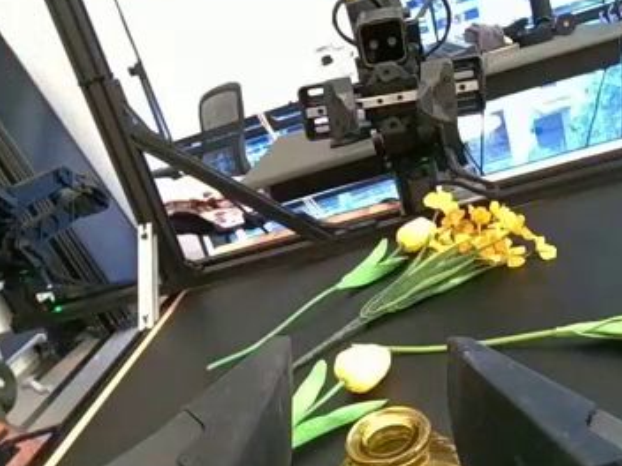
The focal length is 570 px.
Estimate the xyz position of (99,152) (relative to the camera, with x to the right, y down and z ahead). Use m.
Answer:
(-1.288, -0.488, 3.598)

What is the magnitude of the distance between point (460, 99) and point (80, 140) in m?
3.418

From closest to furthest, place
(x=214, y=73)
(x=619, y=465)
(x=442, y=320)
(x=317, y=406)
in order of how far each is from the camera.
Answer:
(x=619, y=465), (x=317, y=406), (x=442, y=320), (x=214, y=73)

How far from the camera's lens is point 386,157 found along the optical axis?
2.386ft

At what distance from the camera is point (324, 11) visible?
3.269 meters

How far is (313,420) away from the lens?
1.323ft

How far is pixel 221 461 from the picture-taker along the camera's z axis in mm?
61

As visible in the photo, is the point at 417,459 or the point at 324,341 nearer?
the point at 417,459

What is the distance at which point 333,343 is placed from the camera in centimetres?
53.7

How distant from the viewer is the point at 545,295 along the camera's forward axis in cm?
49.9

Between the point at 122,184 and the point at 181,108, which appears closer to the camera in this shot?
the point at 122,184

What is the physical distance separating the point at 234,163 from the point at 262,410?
9.498ft

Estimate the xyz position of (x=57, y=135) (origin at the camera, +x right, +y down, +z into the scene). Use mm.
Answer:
(-1515, -583, 3528)

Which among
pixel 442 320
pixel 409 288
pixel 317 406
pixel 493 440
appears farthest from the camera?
pixel 409 288

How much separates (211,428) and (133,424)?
48.4 cm

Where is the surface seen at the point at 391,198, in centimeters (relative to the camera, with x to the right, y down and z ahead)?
(12.6, -5.3, 89.7)

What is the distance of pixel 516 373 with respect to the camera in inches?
3.38

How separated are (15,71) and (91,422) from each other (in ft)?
11.302

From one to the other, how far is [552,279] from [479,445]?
47.8 cm

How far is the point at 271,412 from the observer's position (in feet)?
0.250

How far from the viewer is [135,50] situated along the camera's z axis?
3427 mm

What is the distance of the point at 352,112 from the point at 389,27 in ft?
0.293

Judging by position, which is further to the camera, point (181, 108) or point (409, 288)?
point (181, 108)
